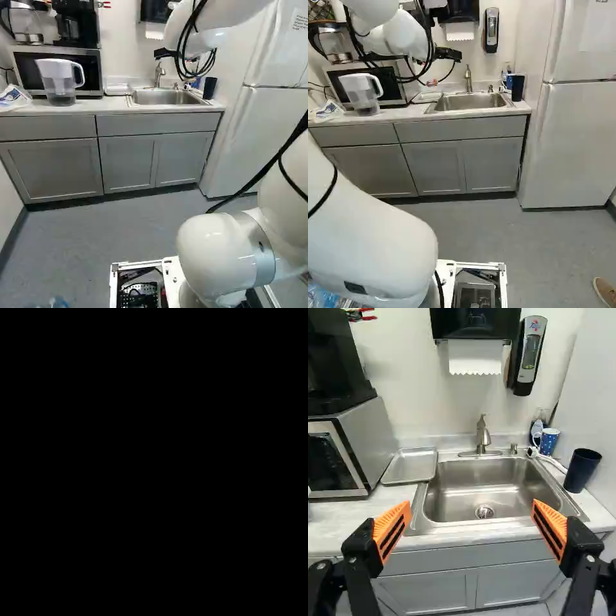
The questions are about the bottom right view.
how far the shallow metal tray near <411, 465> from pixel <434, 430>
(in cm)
approximately 25.9 centimetres
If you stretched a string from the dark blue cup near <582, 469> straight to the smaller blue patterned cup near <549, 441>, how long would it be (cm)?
approximately 27.9 centimetres
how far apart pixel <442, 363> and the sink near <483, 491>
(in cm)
approximately 70.1 centimetres
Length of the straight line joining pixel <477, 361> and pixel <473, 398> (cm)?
approximately 25.4 centimetres
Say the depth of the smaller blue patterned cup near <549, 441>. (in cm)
approximately 78.8 centimetres
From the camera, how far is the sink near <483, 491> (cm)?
approximately 90.7 centimetres
